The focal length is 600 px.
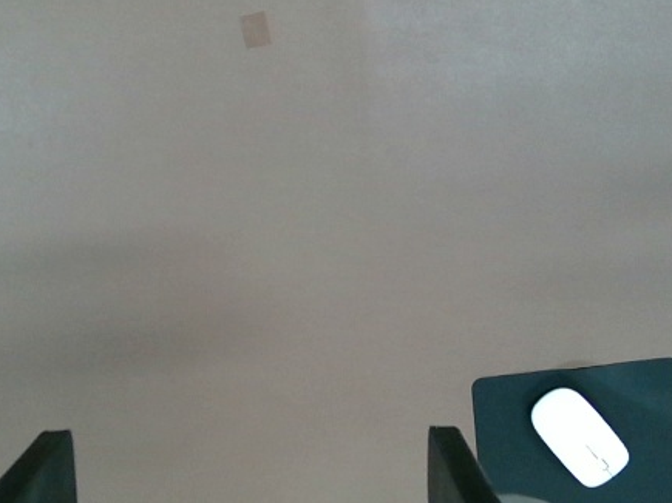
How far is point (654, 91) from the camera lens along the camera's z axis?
0.561 m

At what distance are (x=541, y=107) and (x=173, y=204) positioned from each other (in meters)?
0.353

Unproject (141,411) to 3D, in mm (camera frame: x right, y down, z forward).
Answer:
(-195, 159, 594)

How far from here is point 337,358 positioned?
1.954 feet

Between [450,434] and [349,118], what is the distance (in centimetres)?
43.4

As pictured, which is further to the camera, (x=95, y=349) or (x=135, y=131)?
(x=95, y=349)

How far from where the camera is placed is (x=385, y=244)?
575mm

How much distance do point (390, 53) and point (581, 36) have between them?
175 mm

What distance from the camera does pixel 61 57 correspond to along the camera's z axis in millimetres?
518

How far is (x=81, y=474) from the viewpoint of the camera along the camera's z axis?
604 mm

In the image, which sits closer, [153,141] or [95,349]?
[153,141]

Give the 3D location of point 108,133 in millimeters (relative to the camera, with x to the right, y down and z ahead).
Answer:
(-211, -109, 535)

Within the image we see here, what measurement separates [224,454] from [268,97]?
0.356 metres

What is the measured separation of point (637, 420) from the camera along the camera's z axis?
62.9 cm

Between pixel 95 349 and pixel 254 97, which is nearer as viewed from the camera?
pixel 254 97

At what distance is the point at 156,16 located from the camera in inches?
20.32

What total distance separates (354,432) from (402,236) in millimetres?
204

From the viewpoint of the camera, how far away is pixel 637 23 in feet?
1.796

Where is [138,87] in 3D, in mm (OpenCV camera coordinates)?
(-181, -151, 528)

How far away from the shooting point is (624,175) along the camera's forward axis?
576 millimetres

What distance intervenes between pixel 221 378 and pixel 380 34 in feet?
1.185
